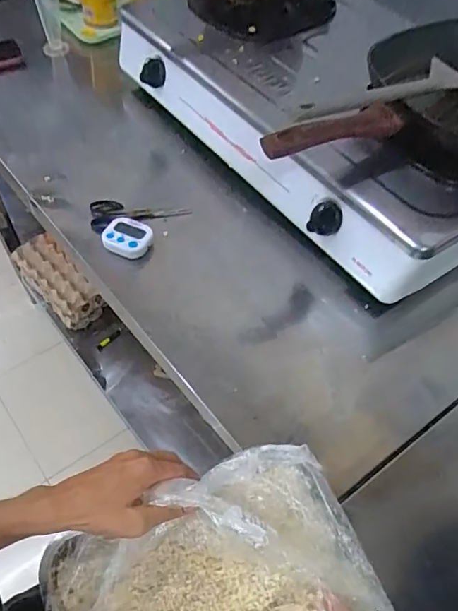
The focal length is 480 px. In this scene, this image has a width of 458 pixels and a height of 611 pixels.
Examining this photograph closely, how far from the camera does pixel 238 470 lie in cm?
45.1

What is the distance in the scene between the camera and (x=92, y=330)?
147.2 centimetres

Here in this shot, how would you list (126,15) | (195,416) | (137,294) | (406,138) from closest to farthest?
(406,138)
(137,294)
(126,15)
(195,416)

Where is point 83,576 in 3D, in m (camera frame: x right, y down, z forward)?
(-0.133, 0.247, 0.396)

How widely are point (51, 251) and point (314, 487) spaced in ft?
4.066

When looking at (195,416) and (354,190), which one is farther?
(195,416)

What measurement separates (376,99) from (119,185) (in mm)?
508

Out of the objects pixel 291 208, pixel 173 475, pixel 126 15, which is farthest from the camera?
pixel 126 15

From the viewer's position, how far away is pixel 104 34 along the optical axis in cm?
112.0

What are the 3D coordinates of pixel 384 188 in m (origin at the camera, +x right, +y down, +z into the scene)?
(0.192, -0.140, 0.648)

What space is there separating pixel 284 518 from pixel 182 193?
2.054ft

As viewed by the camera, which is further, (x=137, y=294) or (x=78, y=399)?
(x=78, y=399)

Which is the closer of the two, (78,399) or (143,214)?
(143,214)

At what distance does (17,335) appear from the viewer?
5.369 feet

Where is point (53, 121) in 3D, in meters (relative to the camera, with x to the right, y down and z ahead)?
(-0.380, -0.383, 1.068)

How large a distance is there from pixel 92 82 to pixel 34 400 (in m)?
1.014

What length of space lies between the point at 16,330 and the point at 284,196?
1.274 m

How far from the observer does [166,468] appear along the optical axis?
1.296 ft

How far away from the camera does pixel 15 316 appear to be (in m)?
1.687

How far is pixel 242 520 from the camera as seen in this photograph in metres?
0.381

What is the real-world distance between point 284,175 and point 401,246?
0.213 metres

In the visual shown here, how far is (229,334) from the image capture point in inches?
33.56

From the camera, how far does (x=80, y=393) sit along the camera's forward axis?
151.0 cm
